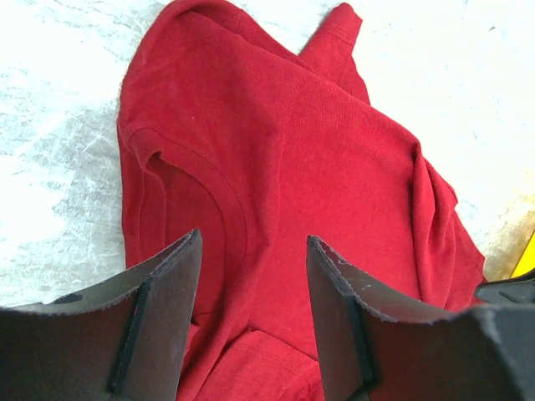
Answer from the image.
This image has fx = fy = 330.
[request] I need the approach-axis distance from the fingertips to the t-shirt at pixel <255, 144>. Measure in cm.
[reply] 12.5
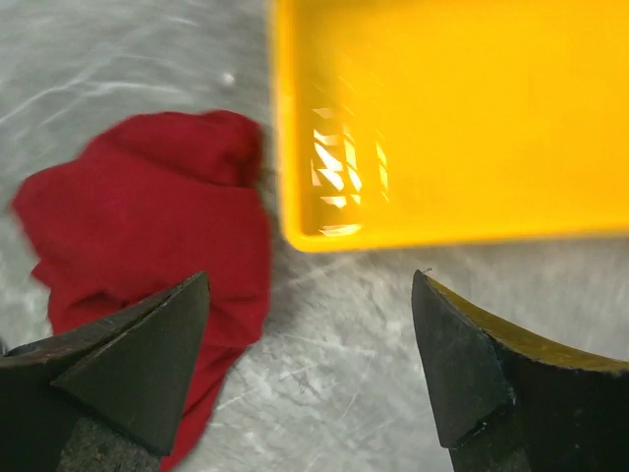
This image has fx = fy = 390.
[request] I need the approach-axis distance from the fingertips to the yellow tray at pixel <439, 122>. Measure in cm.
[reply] 20.8
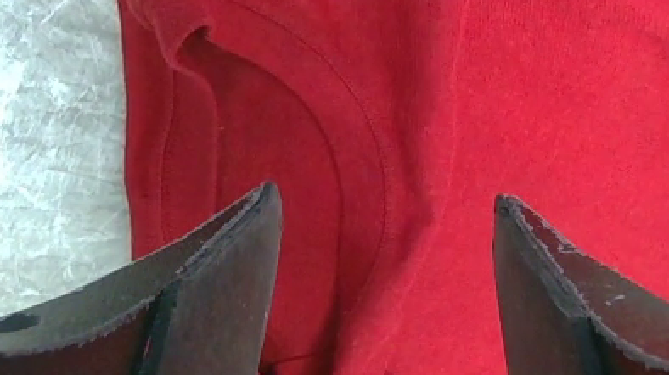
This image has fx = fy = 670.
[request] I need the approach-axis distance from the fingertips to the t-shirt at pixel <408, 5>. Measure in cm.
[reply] 11.7
